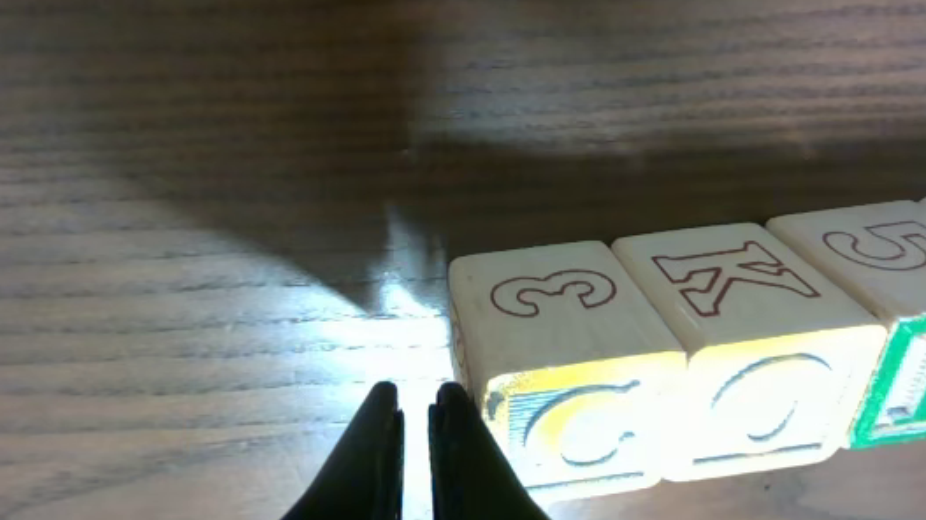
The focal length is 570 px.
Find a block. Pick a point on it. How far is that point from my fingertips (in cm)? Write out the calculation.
Where the fingertips would meet: pixel (404, 416), depth ≈ 9.5 cm
Block: pixel (781, 338), depth ≈ 7.8 cm
Ahead = object depth - fingertip depth = 7.8 - 9.5 = -1.7 cm
Right of the fingertips ≈ 5.2 cm
Down from the fingertips ≈ -1.7 cm
Straight-line distance = sqrt(ahead^2 + right^2 + down^2) = sqrt((-1.7)^2 + 5.2^2 + (-1.7)^2) = 5.7 cm
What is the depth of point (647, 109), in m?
0.092
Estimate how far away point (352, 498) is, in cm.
6.2
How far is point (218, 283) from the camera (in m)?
0.100
